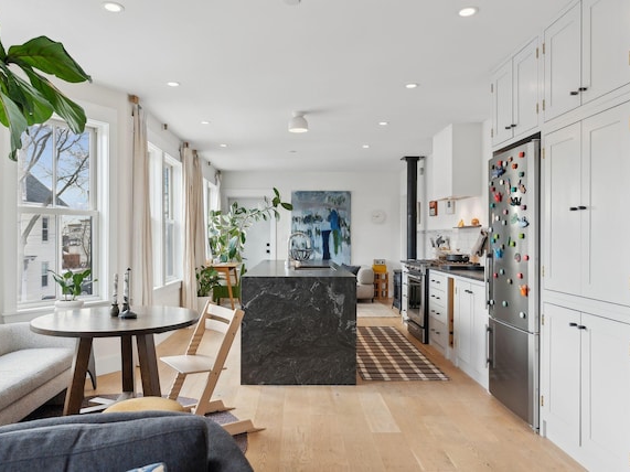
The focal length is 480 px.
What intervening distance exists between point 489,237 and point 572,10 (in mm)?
1580

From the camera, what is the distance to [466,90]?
4323 millimetres

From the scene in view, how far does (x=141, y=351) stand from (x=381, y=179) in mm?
7488

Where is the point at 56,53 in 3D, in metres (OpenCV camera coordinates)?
(-0.41, -0.29, 0.74)

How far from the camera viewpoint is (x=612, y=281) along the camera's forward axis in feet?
7.63

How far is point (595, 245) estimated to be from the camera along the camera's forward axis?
97.0 inches

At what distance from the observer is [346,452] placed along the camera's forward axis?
2.69 meters

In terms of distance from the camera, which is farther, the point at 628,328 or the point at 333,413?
the point at 333,413

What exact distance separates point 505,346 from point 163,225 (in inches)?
167

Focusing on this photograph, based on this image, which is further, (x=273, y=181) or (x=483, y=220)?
(x=273, y=181)

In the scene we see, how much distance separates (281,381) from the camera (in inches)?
154

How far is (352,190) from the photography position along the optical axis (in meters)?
9.57

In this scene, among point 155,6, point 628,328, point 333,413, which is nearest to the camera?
point 628,328

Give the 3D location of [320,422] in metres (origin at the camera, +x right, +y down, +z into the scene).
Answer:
(0.04, 1.23, 3.13)

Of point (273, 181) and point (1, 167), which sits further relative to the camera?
point (273, 181)

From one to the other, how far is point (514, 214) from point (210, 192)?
21.9 ft

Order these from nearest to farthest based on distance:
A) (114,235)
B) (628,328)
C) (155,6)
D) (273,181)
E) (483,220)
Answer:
1. (628,328)
2. (155,6)
3. (114,235)
4. (483,220)
5. (273,181)

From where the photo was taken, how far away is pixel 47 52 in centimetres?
74

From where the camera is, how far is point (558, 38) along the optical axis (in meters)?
2.84

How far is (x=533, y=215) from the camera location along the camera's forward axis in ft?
9.93

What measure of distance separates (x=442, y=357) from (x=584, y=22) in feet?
10.9

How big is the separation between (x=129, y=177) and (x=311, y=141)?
2803mm

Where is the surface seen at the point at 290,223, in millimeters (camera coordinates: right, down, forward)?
(-485, -253, 9467)
